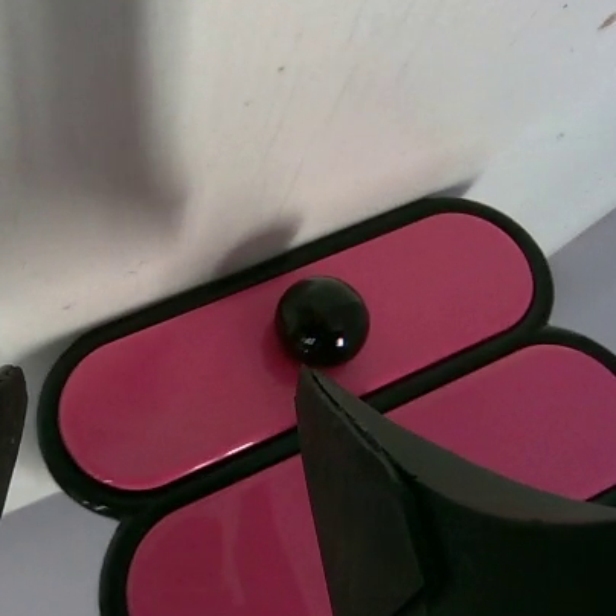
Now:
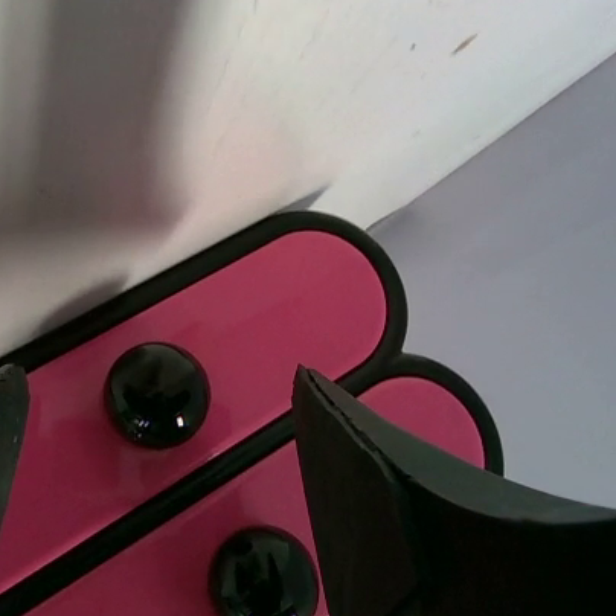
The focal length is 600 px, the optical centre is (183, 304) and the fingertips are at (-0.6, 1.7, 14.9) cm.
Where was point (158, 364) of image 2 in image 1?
[323, 295]
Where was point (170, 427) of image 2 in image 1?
[331, 346]
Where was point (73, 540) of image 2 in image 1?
[245, 441]
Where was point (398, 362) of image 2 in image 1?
[545, 332]
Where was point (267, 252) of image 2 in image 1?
[419, 226]
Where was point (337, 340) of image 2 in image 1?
[485, 307]
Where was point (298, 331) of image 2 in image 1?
[447, 295]
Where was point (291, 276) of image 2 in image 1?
[441, 249]
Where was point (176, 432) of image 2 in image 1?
[336, 351]
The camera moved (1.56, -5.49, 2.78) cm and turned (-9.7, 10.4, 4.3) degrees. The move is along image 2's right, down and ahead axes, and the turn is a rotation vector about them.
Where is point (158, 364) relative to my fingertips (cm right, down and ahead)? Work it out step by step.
Same point in image 1: (323, 295)
Lens distortion: small
With the camera's turn undone = (323, 295) rotated by (9.7, -10.4, -4.3) degrees = (208, 187)
Disparity in y = 187 - 364 = -177 px
Pixels from centre = 187 - 304 = -117 px
Depth = (focal length · move down - pixels from centre · move ahead) / disparity = (600 · (-5.49) - (-117) · 2.78) / (-177) = (-3294 - (-325.26)) / (-177) = -2968.74 / (-177) = 16.8 cm
Right of the camera = (x - centre x) · depth / focal length = (158 - 183) · 16.8 / 600 = -0.7 cm
Down from the camera = (y - centre y) · depth / focal length = (364 - 304) · 16.8 / 600 = 1.7 cm
From the fingertips = (right, down, depth) - fingertips = (-0.7, 1.7, 16.8) - (-0.6, 1.7, 14.9) = (-0.1, 0.0, 1.9) cm
Between the fingers? maybe
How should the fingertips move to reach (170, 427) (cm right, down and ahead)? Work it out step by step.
Same point in image 1: (331, 346)
Lens distortion: small
With the camera's turn undone = (331, 346) rotated by (9.7, -10.4, -4.3) degrees = (218, 237)
Disparity in y = 237 - 427 = -190 px
Pixels from centre = 237 - 304 = -67 px
Depth = (focal length · move down - pixels from centre · move ahead) / disparity = (600 · (-5.49) - (-67) · 2.78) / (-190) = (-3294 - (-186.26)) / (-190) = -3107.74 / (-190) = 16.4 cm
Right of the camera = (x - centre x) · depth / focal length = (170 - 183) · 16.4 / 600 = -0.4 cm
Down from the camera = (y - centre y) · depth / focal length = (427 - 304) · 16.4 / 600 = 3.4 cm
From the fingertips = (right, down, depth) - fingertips = (-0.4, 3.4, 16.4) - (-0.6, 1.7, 14.9) = (0.2, 1.7, 1.5) cm
Between the fingers? no
